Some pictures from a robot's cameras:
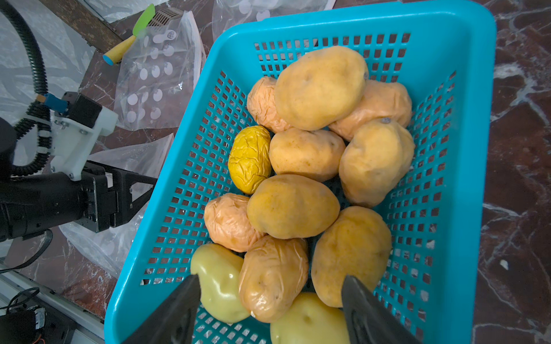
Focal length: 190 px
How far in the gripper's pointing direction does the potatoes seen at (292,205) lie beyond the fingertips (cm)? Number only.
8.2
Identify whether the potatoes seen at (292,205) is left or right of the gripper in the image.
right
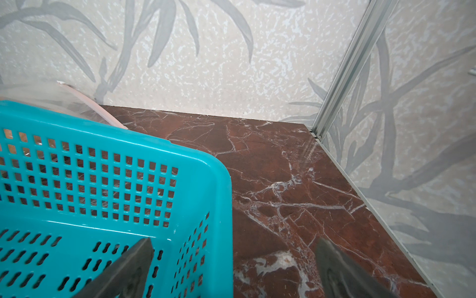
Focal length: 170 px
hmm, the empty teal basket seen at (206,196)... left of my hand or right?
left
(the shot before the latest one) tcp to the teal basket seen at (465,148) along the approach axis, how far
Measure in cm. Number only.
5.8
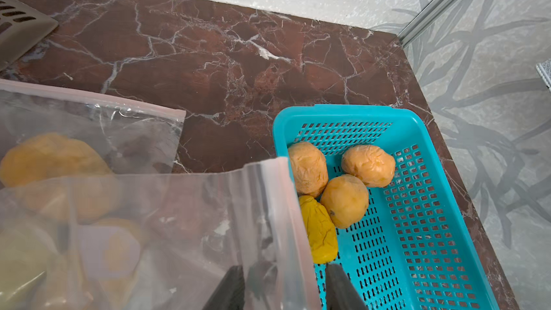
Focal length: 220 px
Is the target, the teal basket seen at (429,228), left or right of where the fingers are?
right
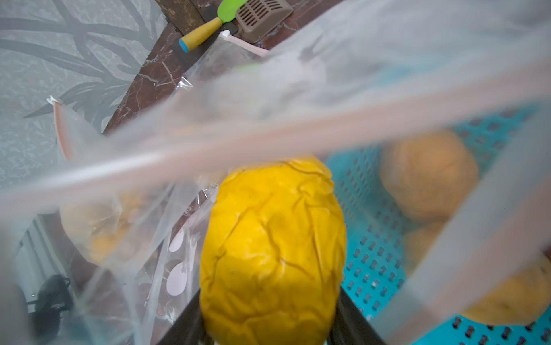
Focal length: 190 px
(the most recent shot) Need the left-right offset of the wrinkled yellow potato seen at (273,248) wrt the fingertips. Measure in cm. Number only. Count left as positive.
-0.1
